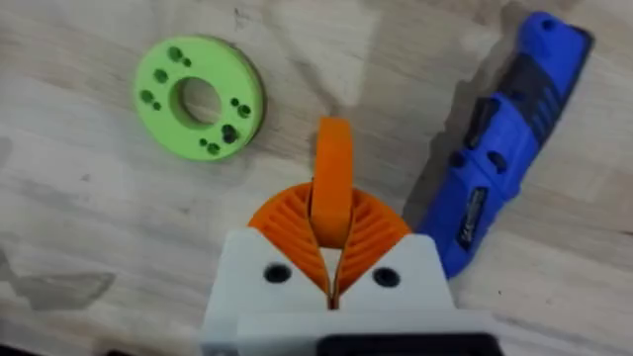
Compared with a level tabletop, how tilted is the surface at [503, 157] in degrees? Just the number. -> 12
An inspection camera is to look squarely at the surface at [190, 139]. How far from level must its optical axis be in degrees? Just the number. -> 89
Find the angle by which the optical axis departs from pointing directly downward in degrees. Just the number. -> 25
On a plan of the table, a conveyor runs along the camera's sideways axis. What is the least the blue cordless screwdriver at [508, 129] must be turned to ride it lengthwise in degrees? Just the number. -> 74
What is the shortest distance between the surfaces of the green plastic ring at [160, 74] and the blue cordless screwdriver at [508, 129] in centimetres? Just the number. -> 13.6
